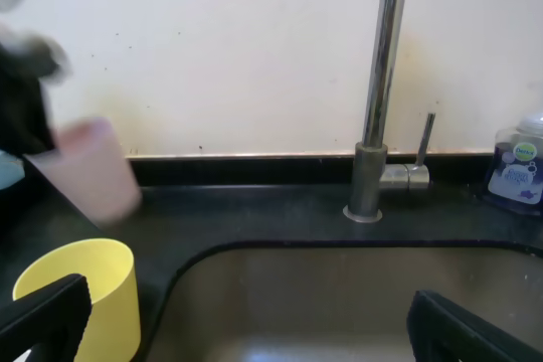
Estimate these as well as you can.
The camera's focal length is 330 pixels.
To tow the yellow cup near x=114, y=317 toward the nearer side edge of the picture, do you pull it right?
no
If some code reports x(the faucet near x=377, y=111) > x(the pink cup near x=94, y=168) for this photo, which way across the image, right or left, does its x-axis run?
right
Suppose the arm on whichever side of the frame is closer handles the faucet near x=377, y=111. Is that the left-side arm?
no
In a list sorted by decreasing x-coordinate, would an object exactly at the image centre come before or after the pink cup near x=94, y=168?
before
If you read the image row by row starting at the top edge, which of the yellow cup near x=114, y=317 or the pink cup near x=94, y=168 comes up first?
the pink cup
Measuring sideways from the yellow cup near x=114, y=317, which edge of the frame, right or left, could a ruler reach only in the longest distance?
right
